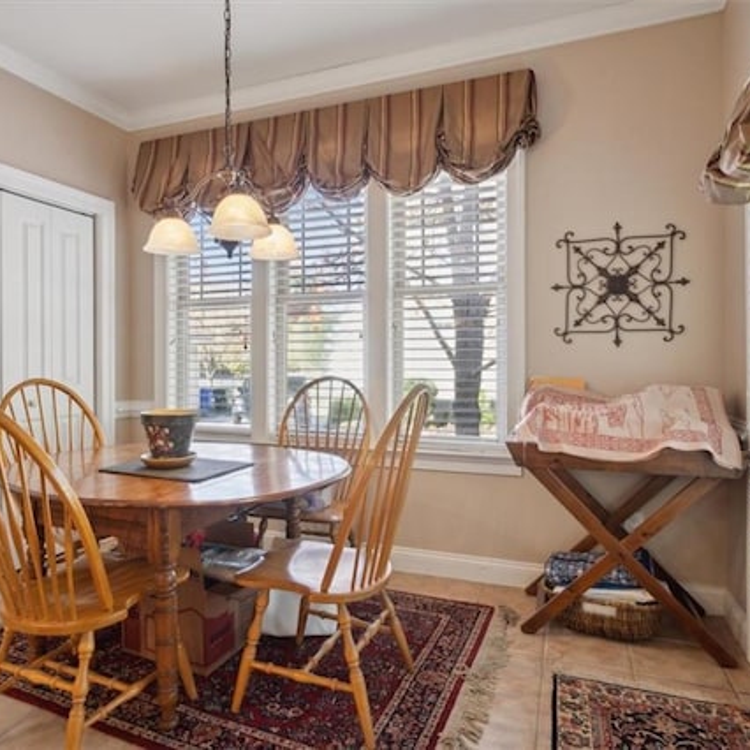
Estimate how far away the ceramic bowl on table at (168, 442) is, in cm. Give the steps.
Edge pixels: (168, 407), (168, 469)
Physical size ≈ 21.4 cm
Size in pixels = 469 − 407 = 62 px
Focal length ≈ 570 px
Depth = focal length × physical size / size in pixels = 570 × 21.4 / 62 = 196.7 cm
